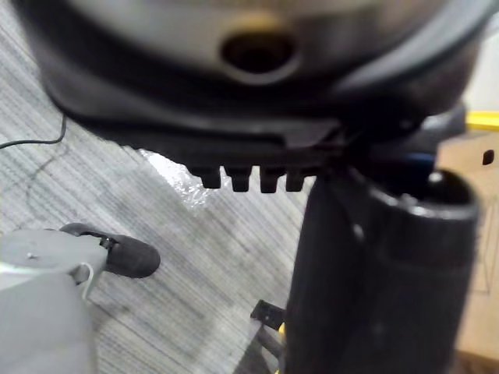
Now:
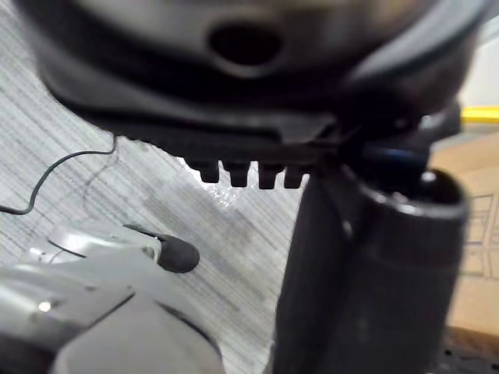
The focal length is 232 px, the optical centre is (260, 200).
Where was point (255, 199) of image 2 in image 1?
[228, 197]
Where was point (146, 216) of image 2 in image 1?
[98, 213]
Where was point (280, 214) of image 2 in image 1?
[254, 214]
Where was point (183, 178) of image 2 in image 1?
[145, 171]
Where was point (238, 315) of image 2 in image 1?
[202, 323]
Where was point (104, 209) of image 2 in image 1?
[48, 204]
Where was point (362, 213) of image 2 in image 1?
on the gripper
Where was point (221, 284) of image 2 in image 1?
[184, 289]
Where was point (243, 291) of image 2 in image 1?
[209, 297]
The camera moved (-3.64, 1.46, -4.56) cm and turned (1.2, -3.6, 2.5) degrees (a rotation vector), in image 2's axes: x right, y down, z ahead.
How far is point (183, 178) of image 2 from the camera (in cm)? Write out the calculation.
Same point in image 1: (145, 171)
Lens distortion: small
With the camera's turn undone = (145, 171) rotated by (-1.2, 3.6, -2.5) degrees = (162, 181)
Disparity in x = 162 - 183 = -21 px
Pixels from centre = 162 - 260 = -98 px
Depth = (focal length · move right - pixels from centre · move ahead) / disparity = (232 · (-3.64) - (-98) · (-4.56)) / (-21) = (-844.48 - 446.88) / (-21) = -1291.36 / (-21) = 61.5 cm
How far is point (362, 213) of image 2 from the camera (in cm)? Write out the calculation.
Same point in image 1: it moves with the camera, so can't triangulate
Estimated depth ≈ 4.8 cm
